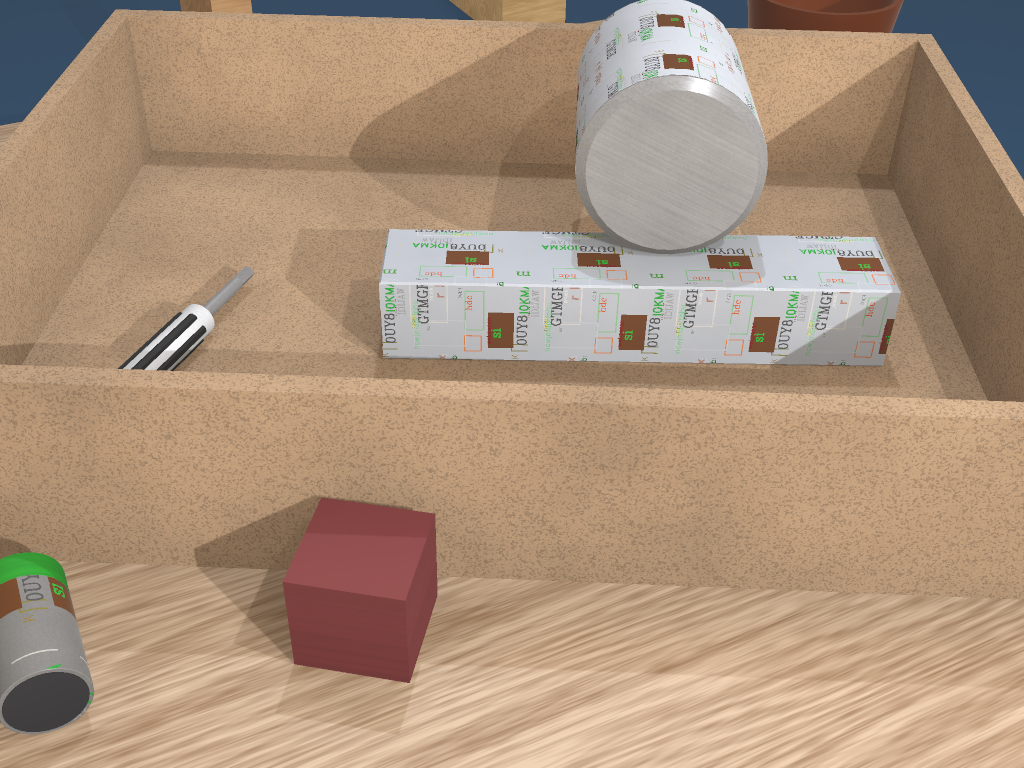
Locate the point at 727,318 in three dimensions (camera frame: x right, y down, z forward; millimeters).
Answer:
(85, -26, 476)

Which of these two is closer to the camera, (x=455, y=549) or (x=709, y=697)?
(x=709, y=697)

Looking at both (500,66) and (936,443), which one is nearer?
(936,443)

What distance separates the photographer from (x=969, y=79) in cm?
282.6

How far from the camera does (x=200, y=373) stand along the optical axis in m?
0.360

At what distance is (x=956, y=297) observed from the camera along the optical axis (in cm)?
51.3

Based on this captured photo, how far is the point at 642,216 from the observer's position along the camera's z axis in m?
0.474

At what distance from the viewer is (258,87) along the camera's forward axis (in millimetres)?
608

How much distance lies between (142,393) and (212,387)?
0.069ft

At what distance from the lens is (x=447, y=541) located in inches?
15.30

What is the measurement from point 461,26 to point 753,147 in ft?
0.633

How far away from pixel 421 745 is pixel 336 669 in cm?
3.8

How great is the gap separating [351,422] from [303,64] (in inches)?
11.79

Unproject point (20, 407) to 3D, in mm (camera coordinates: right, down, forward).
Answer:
(-147, 7, 361)

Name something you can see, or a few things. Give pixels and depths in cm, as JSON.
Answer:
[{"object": "can", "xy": [666, 129], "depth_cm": 45.3}, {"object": "box", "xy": [635, 299], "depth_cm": 47.1}]

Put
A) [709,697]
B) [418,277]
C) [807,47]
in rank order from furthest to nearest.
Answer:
[807,47] > [418,277] > [709,697]

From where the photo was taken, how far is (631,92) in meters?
0.448

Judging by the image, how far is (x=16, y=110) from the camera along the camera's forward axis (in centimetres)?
260.8
